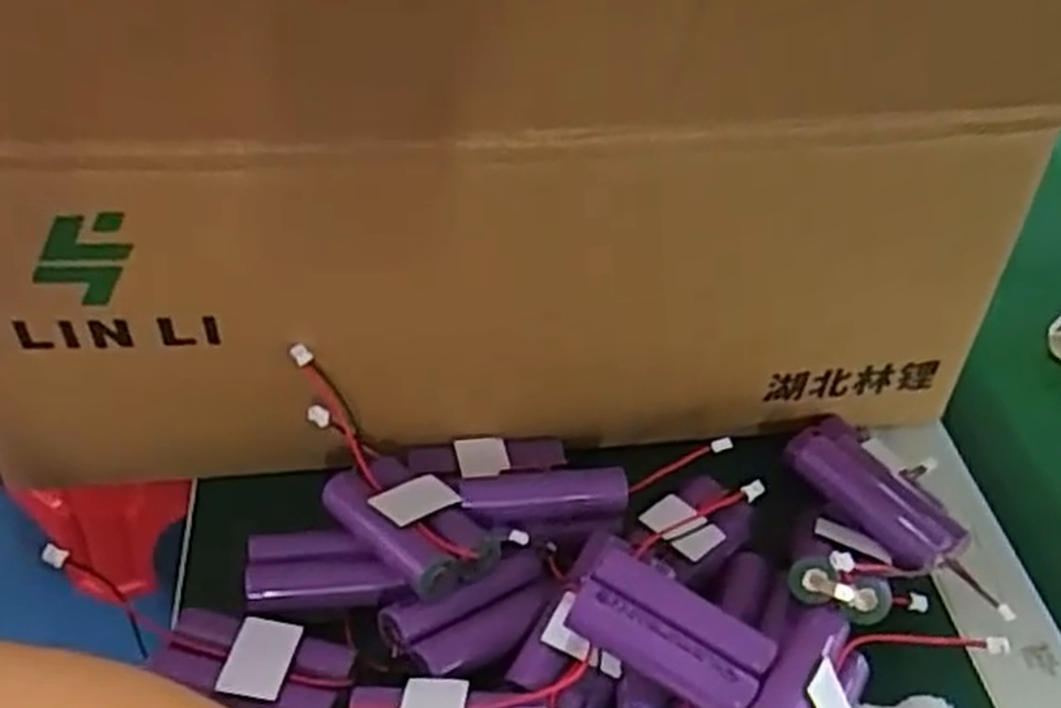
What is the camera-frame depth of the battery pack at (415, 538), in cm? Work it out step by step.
Edge pixels: (345, 470), (465, 581)
Actual size across the line of sight ~ 6.1 cm
Size in the image = sqrt((465 - 345)**2 + (581 - 470)**2) = 163 px
Focal length ~ 1030 px
Distance from the camera = focal length * actual size / size in the image = 1030 * 6.1 / 163 = 38.5 cm
